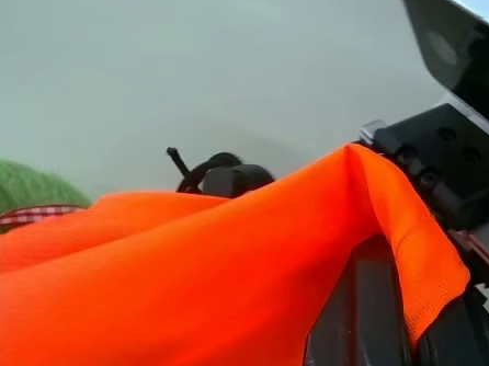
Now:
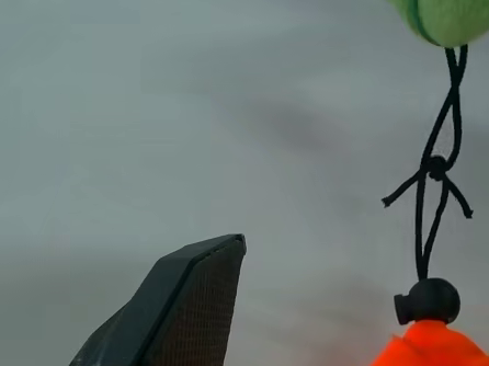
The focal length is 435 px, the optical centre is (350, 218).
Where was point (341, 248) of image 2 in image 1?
hidden
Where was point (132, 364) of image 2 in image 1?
on the gripper
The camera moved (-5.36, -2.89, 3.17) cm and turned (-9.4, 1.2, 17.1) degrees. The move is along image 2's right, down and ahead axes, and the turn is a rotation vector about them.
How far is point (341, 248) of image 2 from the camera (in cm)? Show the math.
In image 1: hidden, so can't triangulate
Estimated depth ≈ 17.0 cm
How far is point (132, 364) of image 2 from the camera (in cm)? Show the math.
In image 1: it moves with the camera, so can't triangulate
Estimated depth ≈ 5.7 cm
